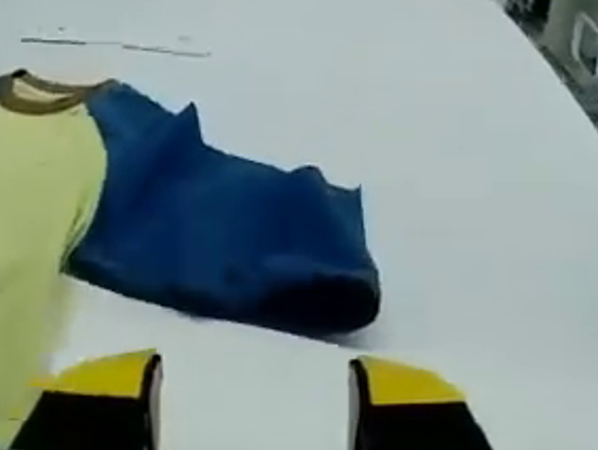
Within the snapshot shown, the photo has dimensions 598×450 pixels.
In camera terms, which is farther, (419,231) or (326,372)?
(419,231)

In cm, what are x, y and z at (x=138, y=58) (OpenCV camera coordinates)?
(-17.8, -18.3, 44.6)

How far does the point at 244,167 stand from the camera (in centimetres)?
31.0

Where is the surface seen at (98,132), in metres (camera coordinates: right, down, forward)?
(-0.158, -0.070, 0.320)

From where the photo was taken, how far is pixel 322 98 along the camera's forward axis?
406 mm

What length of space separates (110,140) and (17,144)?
81 millimetres

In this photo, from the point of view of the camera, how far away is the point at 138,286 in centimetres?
22.6

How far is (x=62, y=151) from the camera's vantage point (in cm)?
29.8

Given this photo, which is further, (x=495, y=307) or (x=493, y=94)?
(x=493, y=94)

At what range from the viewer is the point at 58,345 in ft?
0.64

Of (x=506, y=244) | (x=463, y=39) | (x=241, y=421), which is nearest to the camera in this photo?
(x=241, y=421)

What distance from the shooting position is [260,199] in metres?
0.28

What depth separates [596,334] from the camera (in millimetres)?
228

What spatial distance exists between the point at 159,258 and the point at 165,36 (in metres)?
0.37

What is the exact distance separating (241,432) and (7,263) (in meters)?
0.16

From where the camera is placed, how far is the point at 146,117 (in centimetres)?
33.7

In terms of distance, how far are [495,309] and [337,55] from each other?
35.6 centimetres

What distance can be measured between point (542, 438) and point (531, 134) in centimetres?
31.0

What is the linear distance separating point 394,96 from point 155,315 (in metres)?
0.32

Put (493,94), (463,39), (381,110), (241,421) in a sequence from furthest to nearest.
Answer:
1. (463,39)
2. (493,94)
3. (381,110)
4. (241,421)

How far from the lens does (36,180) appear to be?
10.67 inches

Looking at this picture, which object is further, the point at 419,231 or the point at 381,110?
the point at 381,110

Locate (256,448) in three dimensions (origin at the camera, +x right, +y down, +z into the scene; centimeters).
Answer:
(-1.5, 9.8, 17.5)
